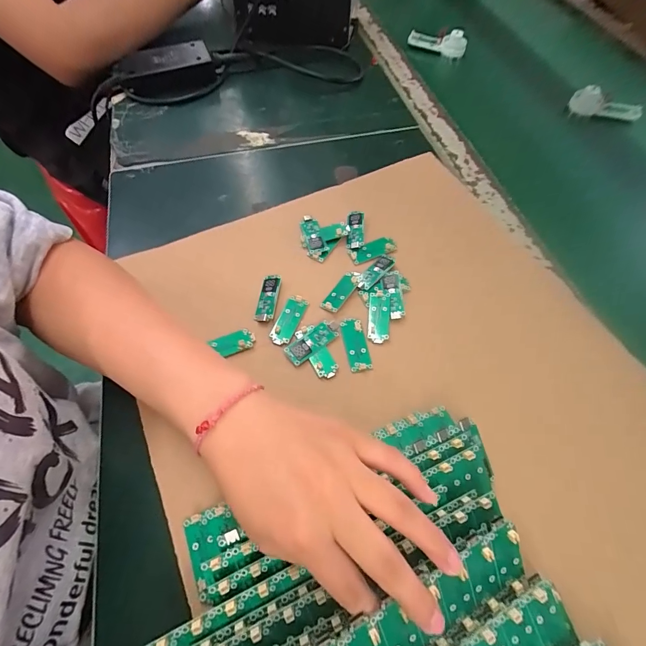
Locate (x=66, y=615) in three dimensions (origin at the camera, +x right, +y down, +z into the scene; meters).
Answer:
(-0.161, 0.184, 0.222)

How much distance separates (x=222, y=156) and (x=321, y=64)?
21.7cm

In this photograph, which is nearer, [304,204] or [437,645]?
[437,645]

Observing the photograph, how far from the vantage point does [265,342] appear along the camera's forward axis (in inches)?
12.24

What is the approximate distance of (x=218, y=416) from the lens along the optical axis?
196 millimetres

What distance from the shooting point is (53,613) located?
0.703 ft

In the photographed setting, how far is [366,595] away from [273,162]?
450 millimetres

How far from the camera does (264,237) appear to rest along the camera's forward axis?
373 mm

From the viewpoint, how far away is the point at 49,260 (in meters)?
0.242

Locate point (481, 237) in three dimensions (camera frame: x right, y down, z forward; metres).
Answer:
(0.179, -0.096, 0.400)

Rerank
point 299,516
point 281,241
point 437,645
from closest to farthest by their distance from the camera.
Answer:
1. point 299,516
2. point 437,645
3. point 281,241

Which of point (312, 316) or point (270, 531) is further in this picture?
point (312, 316)

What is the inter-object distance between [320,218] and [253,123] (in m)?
0.208

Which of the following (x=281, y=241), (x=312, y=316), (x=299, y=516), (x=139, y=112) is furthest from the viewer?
(x=139, y=112)

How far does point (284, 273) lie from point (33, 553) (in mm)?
271

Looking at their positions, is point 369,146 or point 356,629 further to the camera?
point 369,146

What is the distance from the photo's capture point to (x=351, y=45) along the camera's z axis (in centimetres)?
53.6

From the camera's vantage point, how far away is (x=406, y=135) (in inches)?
18.54

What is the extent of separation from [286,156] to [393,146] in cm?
14.3

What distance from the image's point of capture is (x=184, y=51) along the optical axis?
1.536 feet

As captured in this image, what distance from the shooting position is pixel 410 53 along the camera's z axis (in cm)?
58.8

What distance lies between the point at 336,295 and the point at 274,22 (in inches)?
19.39

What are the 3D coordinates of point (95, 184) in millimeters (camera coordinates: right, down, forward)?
(-467, -283, 723)
